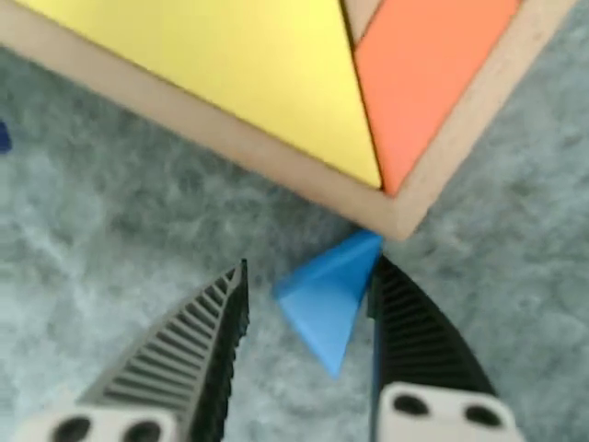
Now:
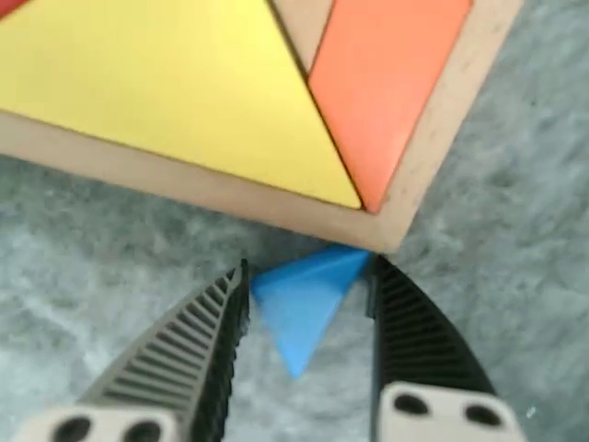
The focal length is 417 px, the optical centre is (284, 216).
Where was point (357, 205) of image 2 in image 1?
[377, 185]
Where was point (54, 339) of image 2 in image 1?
[44, 274]
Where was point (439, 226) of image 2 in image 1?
[448, 227]
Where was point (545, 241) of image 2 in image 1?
[551, 261]
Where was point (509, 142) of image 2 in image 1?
[532, 152]
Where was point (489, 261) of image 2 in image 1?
[493, 271]
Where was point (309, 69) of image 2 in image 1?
[358, 41]
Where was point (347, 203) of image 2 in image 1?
[368, 181]
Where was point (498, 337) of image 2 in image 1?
[489, 355]
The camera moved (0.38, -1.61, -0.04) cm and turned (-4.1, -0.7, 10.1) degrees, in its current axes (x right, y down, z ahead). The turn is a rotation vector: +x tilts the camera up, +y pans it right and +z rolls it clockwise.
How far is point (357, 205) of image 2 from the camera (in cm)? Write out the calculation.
Match in image 1: (377, 185)
Lens distortion: small
Corrected for the turn = (377, 185) rotated by (4.1, 0.7, -10.1) degrees = (374, 138)
Parallax in y = 138 - 205 = -67 px
Pixels from centre = 138 - 216 = -78 px
Depth = (focal length * move down - pixels from centre * move ahead) / parallax = (417 * (-1.61) - (-78) * (-0.04)) / (-67) = (-671.37 - 3.12) / (-67) = -674.49 / (-67) = 10.1 cm
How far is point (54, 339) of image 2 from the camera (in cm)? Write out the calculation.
Match in image 1: (44, 274)
Lens distortion: small
Corrected for the turn = (44, 274) rotated by (4.1, 0.7, -10.1) degrees = (64, 284)
Parallax in y = 284 - 339 = -55 px
Pixels from centre = 284 - 216 = 68 px
Depth = (focal length * move down - pixels from centre * move ahead) / parallax = (417 * (-1.61) - 68 * (-0.04)) / (-55) = (-671.37 - (-2.72)) / (-55) = -668.65 / (-55) = 12.2 cm
